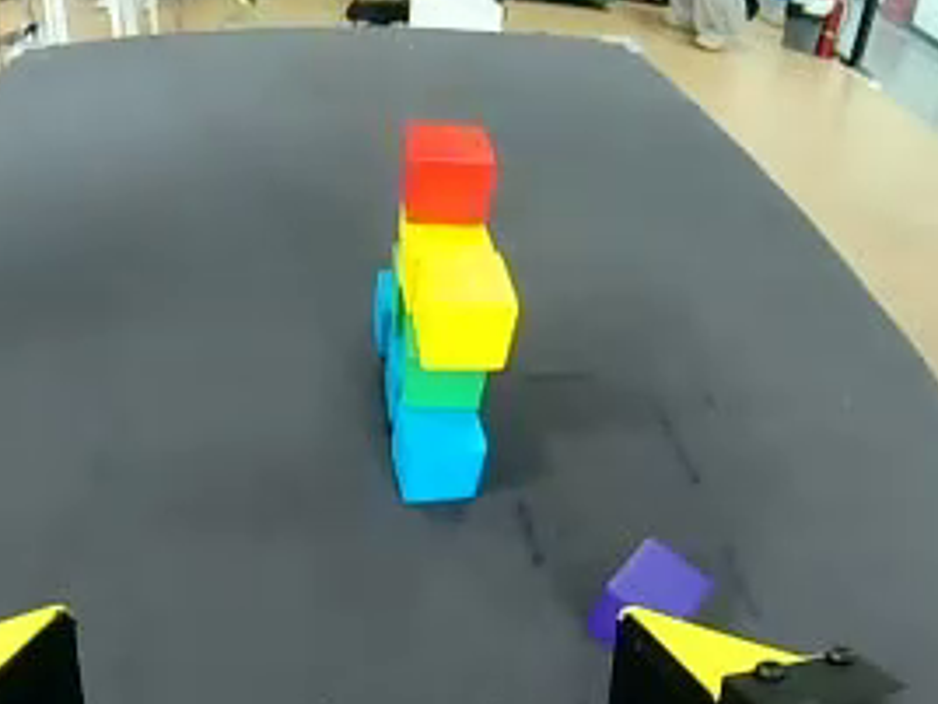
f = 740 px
width of the small matte blue cube seen at (439, 446) in scene (cm) ... 3
the purple cube seen at (656, 579)–the red cube seen at (446, 155) distance (cm) ... 17
the red cube seen at (446, 155) width across (cm) ... 3
the purple cube seen at (656, 579) distance to camera (cm) ... 23
